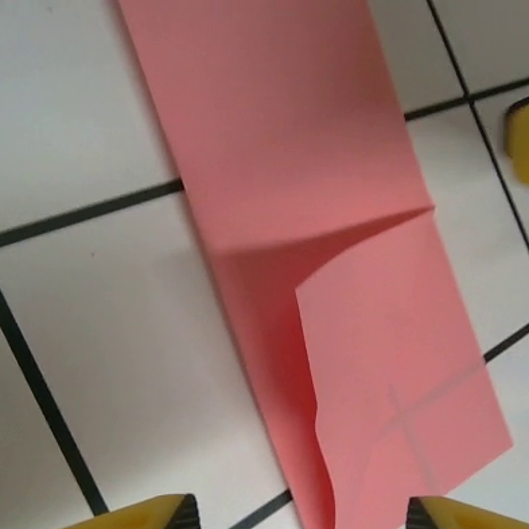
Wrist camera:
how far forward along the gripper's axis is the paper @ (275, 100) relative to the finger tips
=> 127 millimeters
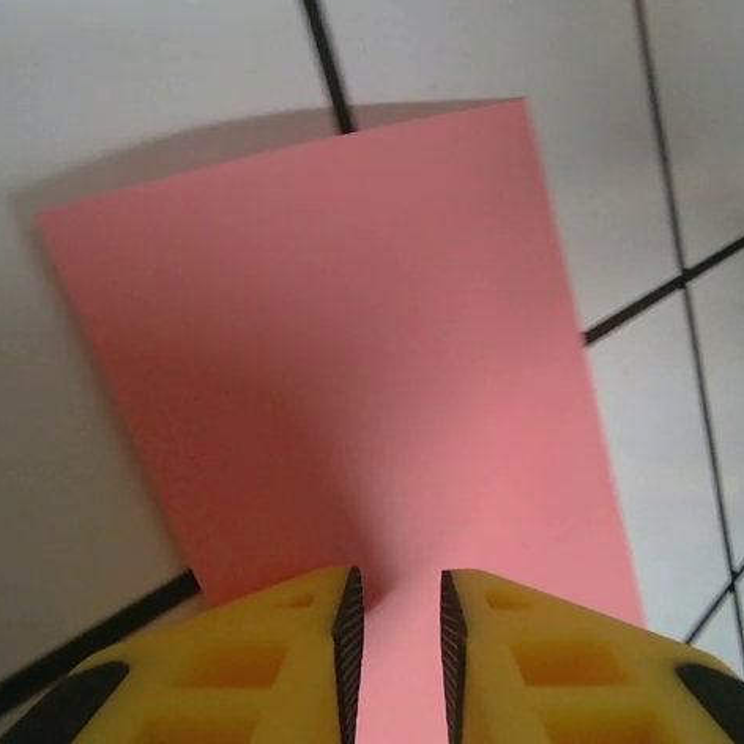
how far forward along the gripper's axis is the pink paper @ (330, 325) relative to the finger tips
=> 20 millimeters
